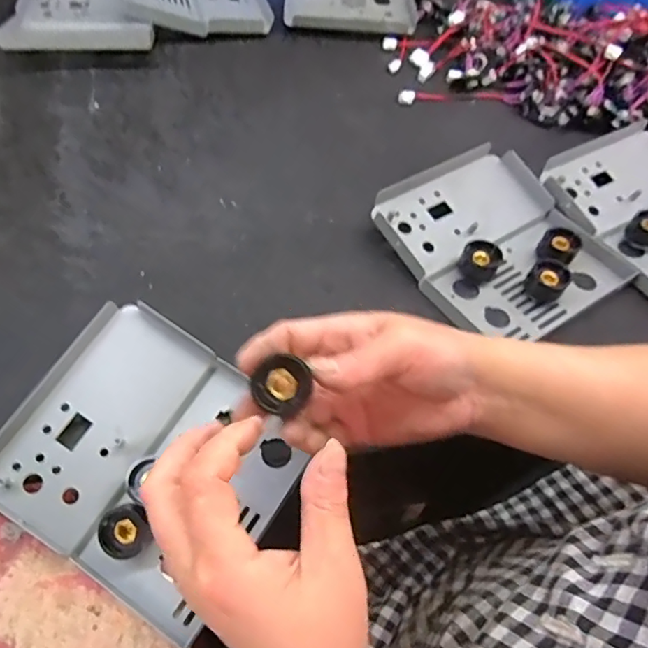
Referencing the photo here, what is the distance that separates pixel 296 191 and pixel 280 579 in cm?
38.0

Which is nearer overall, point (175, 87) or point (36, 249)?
point (36, 249)

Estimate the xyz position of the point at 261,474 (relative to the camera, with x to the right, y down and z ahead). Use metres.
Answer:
(-0.042, 0.099, 0.338)

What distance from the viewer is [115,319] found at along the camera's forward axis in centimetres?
35.6

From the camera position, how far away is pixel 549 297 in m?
0.456

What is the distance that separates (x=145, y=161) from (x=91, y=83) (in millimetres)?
146

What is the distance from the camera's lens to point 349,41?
0.684m

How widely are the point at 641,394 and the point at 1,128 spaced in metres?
0.591

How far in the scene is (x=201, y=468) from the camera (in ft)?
0.650

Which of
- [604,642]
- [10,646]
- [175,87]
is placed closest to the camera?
[604,642]

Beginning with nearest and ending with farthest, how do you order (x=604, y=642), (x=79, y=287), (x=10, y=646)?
1. (x=604, y=642)
2. (x=10, y=646)
3. (x=79, y=287)

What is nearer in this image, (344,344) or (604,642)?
(604,642)

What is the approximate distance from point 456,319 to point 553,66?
0.376 m

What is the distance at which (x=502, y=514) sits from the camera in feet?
1.684

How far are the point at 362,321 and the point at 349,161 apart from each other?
0.292 meters

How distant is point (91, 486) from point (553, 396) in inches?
11.04

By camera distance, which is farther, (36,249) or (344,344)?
(36,249)

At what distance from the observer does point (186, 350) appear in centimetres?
36.1

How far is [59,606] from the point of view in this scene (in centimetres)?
29.2

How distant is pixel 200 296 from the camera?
0.419m

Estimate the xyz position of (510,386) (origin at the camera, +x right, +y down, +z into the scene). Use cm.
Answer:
(9.9, 3.5, 29.8)

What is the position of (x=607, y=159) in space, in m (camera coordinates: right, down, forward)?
(0.261, -0.150, 0.551)

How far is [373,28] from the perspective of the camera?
26.52 inches
